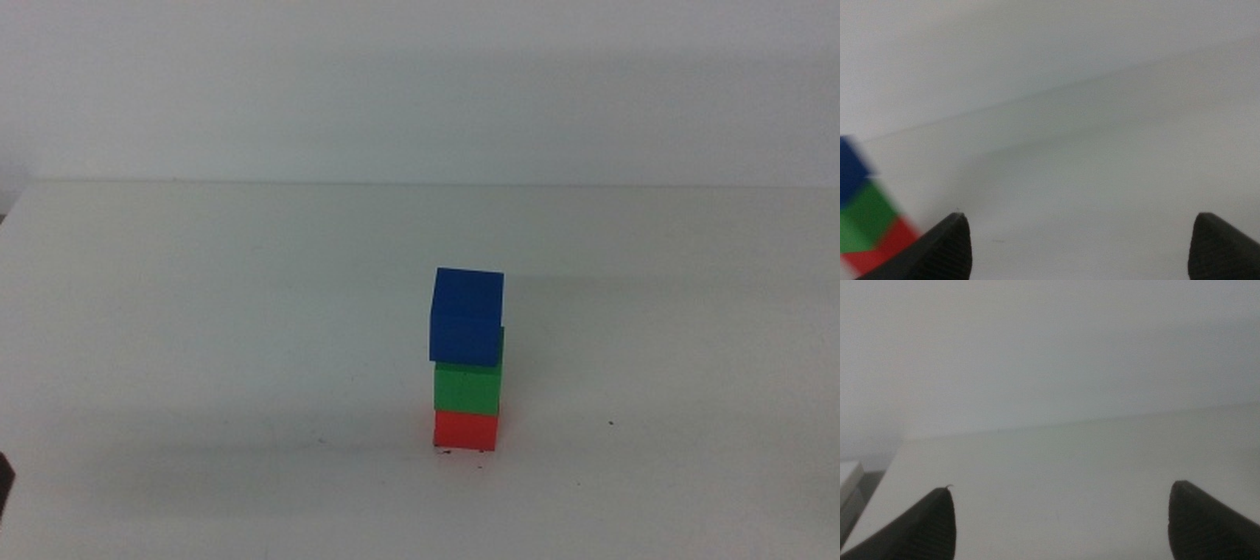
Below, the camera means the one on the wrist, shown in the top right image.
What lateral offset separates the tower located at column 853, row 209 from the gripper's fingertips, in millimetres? 195 millimetres to the left
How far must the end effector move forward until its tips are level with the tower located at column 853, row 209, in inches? 7.3 inches
